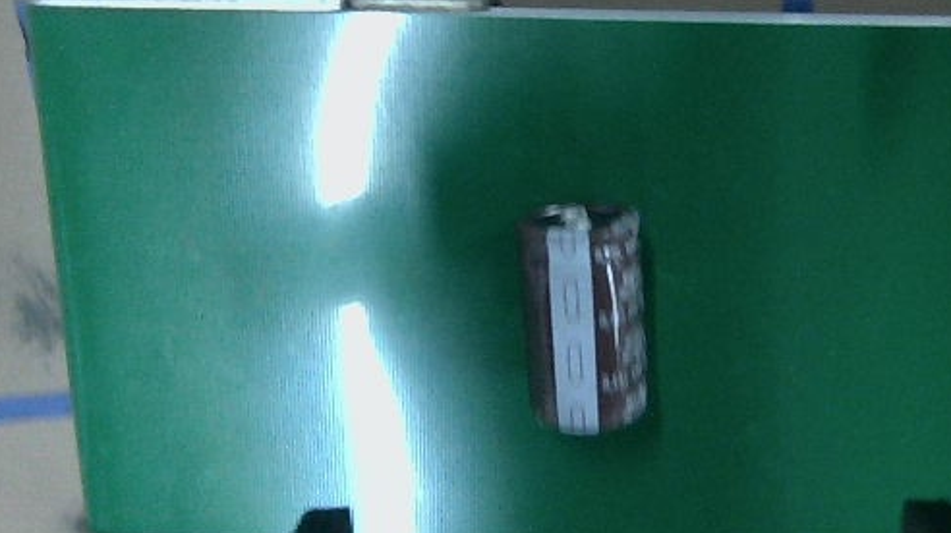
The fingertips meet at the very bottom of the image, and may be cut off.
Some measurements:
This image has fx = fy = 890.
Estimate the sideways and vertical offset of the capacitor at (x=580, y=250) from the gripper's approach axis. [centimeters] 0.5 centimeters left, 4.0 centimeters up
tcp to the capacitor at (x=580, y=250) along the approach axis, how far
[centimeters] approx. 6.2 centimeters
